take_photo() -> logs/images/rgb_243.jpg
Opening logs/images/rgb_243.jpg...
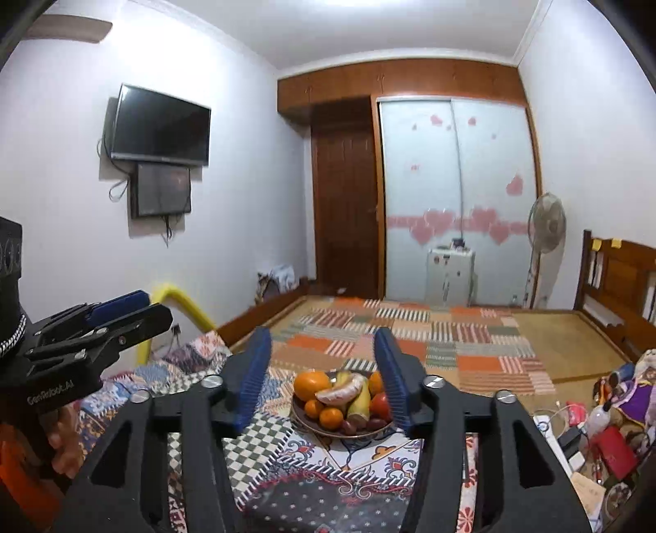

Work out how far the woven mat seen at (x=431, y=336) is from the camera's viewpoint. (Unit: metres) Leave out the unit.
1.02

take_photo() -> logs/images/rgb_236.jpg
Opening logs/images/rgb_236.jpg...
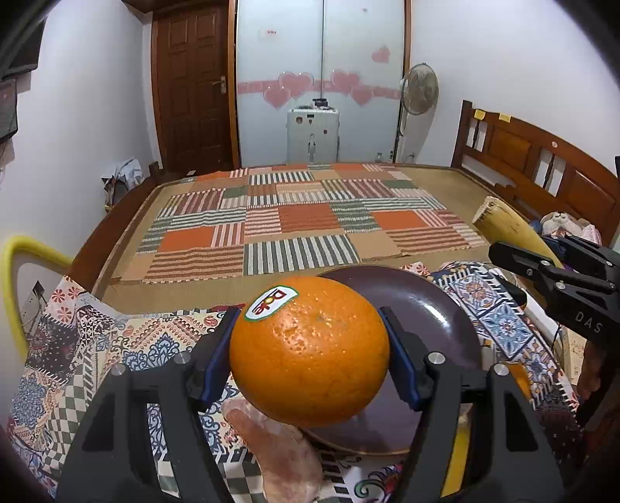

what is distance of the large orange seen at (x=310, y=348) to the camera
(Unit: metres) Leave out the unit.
0.07

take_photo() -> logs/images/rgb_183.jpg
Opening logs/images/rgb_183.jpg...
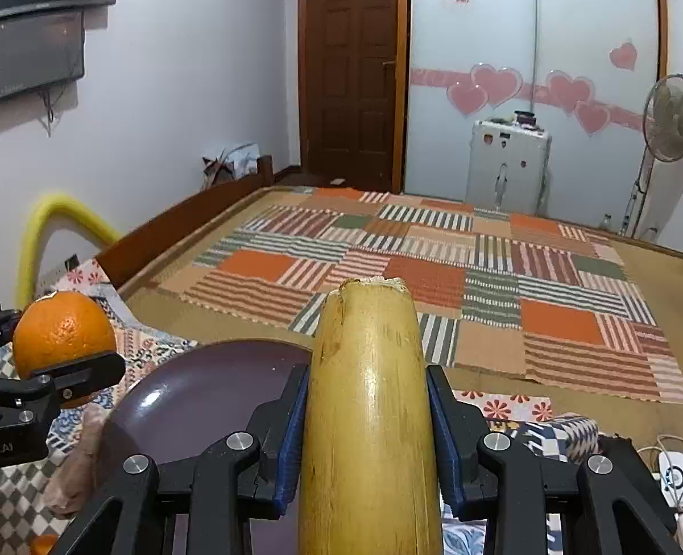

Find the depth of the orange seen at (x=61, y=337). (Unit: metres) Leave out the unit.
0.13

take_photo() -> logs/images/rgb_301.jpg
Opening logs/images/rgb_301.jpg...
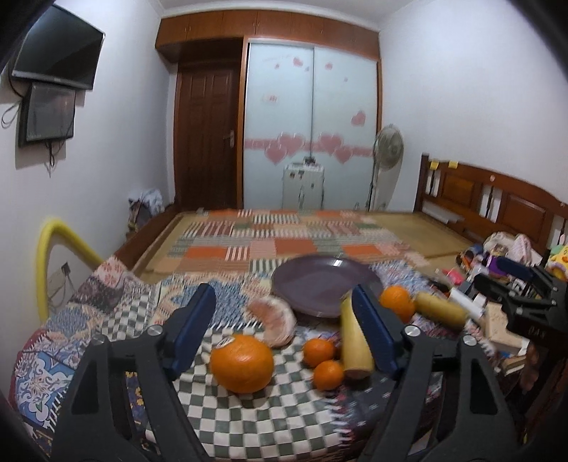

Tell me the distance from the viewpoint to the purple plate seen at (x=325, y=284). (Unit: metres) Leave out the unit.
0.38

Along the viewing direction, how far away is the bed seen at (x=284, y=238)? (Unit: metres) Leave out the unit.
1.06

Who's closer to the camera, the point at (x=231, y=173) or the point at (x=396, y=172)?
point at (x=396, y=172)

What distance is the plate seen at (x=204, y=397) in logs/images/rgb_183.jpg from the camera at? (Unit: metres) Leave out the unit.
0.25

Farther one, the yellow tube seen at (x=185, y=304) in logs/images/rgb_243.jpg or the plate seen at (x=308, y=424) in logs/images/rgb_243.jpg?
yellow tube

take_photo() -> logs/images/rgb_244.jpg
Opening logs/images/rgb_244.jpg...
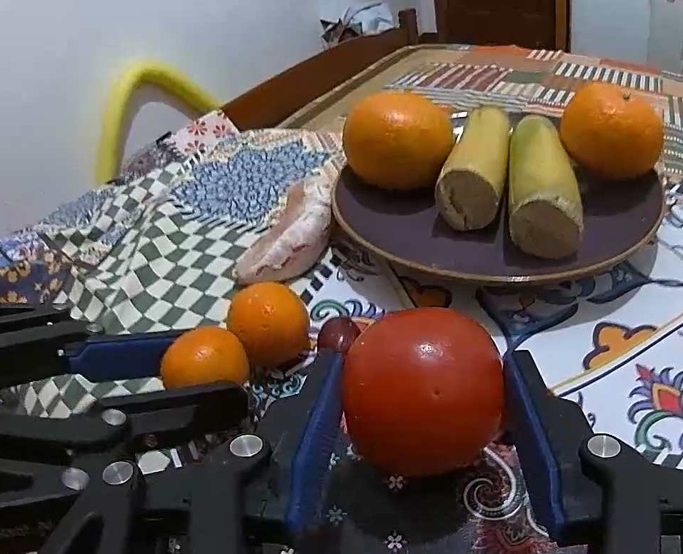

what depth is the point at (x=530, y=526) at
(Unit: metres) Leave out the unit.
0.12

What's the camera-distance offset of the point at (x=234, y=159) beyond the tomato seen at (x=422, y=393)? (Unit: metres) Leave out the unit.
0.29

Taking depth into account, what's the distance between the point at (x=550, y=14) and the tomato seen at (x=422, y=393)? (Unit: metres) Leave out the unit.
2.76

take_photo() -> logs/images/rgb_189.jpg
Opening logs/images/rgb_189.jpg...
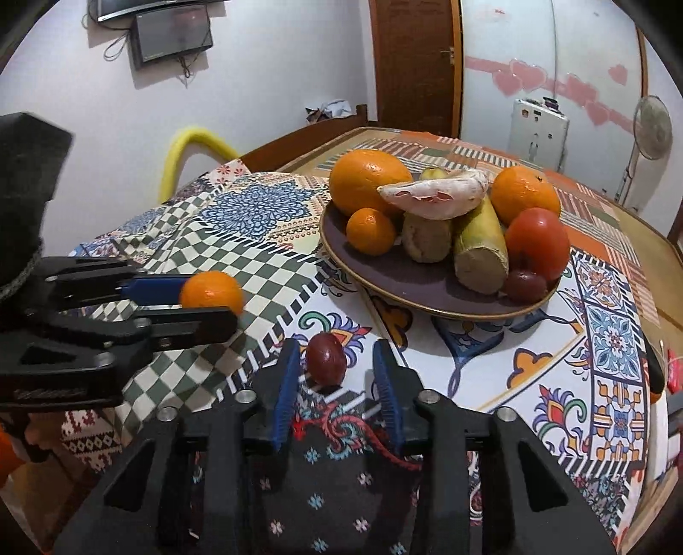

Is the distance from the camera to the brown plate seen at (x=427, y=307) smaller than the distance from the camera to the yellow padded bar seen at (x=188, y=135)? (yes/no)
yes

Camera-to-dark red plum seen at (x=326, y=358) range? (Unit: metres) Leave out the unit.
0.12

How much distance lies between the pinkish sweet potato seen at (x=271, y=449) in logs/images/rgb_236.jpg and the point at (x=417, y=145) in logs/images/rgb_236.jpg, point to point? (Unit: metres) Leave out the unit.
2.23

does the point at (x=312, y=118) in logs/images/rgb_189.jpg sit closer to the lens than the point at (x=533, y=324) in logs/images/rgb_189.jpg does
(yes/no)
no

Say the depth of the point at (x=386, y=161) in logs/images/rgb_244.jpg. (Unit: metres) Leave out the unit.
0.24

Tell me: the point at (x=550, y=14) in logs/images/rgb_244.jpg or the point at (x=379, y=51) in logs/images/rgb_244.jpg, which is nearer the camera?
point at (x=379, y=51) in logs/images/rgb_244.jpg

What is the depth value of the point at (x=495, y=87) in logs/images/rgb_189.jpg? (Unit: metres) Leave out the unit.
1.21

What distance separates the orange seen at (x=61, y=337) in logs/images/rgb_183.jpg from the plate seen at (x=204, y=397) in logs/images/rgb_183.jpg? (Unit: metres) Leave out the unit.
0.14

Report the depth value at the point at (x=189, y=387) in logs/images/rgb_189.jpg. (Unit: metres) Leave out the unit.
0.13

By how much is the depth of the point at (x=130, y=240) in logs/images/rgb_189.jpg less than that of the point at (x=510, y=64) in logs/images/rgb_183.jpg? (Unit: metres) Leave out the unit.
1.18

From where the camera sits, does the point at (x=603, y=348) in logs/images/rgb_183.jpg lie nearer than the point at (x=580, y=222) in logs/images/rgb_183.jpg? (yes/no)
yes

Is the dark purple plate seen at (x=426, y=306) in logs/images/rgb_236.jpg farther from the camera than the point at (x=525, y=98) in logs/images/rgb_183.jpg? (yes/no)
no

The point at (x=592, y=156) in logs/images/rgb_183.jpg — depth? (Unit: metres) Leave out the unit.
1.52

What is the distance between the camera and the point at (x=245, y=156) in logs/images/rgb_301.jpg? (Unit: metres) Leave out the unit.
2.11

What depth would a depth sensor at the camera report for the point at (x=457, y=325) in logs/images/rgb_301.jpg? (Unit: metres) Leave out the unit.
0.23

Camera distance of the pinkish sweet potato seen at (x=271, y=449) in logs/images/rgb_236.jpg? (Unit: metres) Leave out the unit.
0.12

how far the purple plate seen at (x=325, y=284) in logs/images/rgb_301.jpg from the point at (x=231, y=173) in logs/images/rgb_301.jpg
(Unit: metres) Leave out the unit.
2.56

